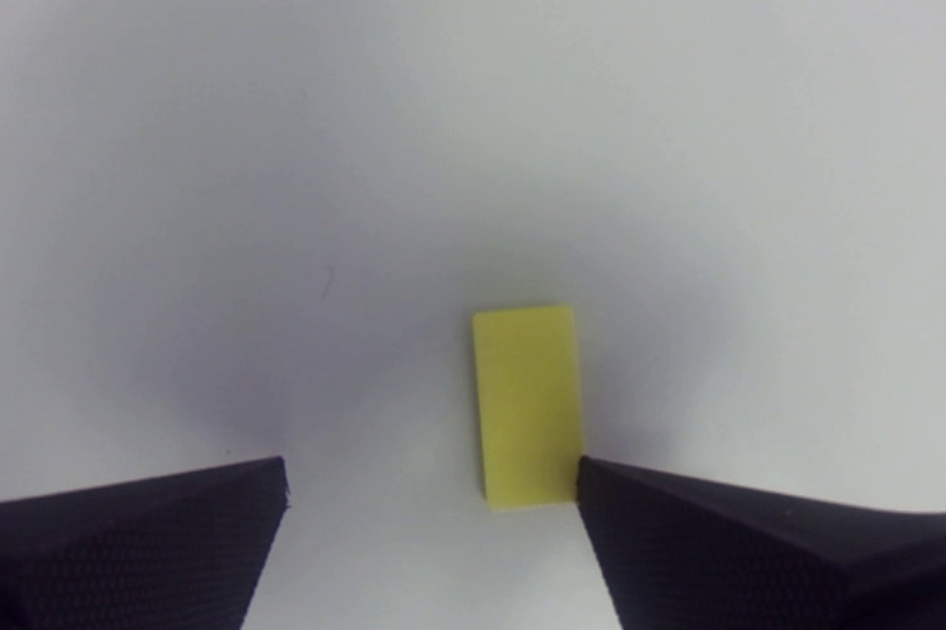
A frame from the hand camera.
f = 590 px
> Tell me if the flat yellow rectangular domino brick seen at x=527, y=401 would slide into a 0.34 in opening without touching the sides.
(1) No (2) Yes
(1) No
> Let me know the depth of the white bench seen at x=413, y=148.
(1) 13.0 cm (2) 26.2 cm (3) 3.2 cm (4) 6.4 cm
(1) 13.0 cm
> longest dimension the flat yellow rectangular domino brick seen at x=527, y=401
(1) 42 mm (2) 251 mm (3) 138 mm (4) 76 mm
(1) 42 mm
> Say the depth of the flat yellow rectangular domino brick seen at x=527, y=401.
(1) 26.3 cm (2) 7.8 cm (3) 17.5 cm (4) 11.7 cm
(4) 11.7 cm
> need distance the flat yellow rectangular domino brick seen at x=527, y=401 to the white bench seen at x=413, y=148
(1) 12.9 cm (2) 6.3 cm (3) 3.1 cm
(2) 6.3 cm
